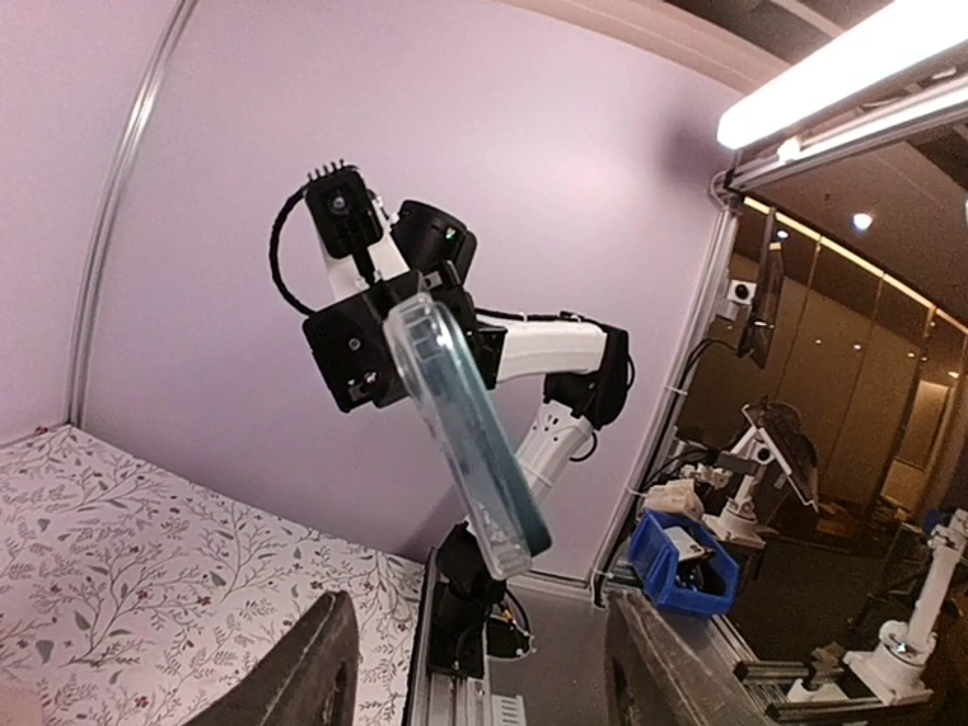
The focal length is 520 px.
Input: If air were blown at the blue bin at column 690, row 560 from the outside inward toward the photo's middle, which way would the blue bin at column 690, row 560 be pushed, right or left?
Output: left
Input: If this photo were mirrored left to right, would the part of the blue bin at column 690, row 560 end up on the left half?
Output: yes
